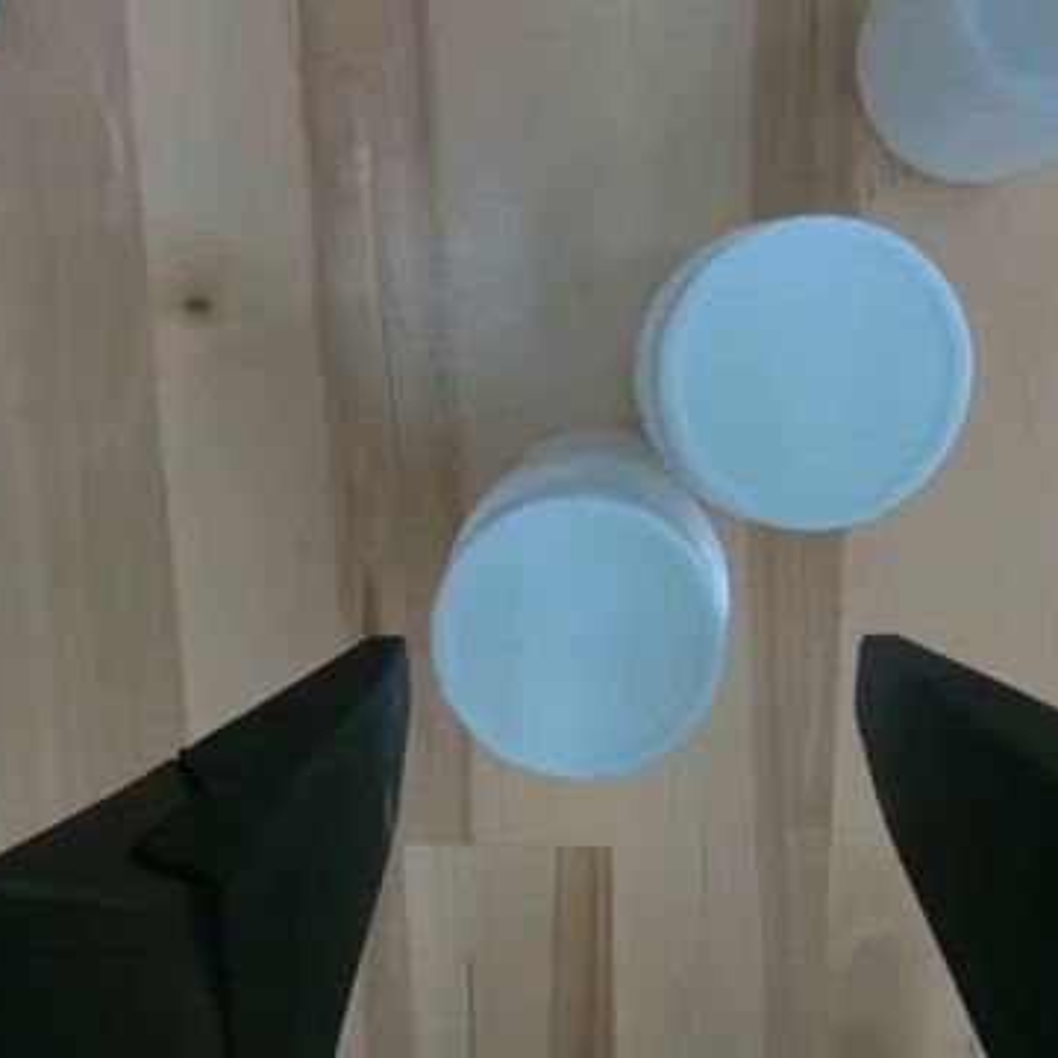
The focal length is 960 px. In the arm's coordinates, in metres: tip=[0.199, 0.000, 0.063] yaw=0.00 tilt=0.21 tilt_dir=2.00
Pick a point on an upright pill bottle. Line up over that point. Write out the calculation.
Upright pill bottle: pixel (577, 624)
Going straight down, the gripper lands at: (652, 677)
Offset right in the picture ≈ -0.009 m
Offset up in the picture ≈ 0.007 m
Picture right, in the arm's axes = (cos(yaw), sin(yaw)) = (cos(0.00), sin(0.00)) = (1.000, 0.000)
Picture up, in the arm's axes = (-sin(yaw), cos(yaw)) = (0.000, 1.000)
Move = offset right × picture right + offset up × picture up = -0.009 × (1.000, 0.000) + 0.007 × (0.000, 1.000) = (-0.009, 0.007) m
Target = tip + move = (0.199, 0.000) + (-0.009, 0.007) = (0.190, 0.007) m
Length of the move = √((-0.009)² + 0.007²) = 0.011 m
Lined up before the move (within 0.02 m)? 0.011 < 0.02, so yes
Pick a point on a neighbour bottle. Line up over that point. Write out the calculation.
Neighbour bottle: pixel (806, 365)
Going straight down, the gripper lands at: (652, 677)
Offset right in the picture ≈ 0.017 m
Offset up in the picture ≈ 0.036 m
Picture right, in the arm's axes = (cos(yaw), sin(yaw)) = (cos(0.00), sin(0.00)) = (1.000, 0.000)
Picture up, in the arm's axes = (-sin(yaw), cos(yaw)) = (0.000, 1.000)
Move = offset right × picture right + offset up × picture up = 0.017 × (1.000, 0.000) + 0.036 × (0.000, 1.000) = (0.017, 0.036) m
Target = tip + move = (0.199, 0.000) + (0.017, 0.036) = (0.216, 0.036) m
Length of the move = √(0.017² + 0.036²) = 0.040 m
Lined up before the move (within 0.02 m)? 0.040 ≥ 0.02, so no
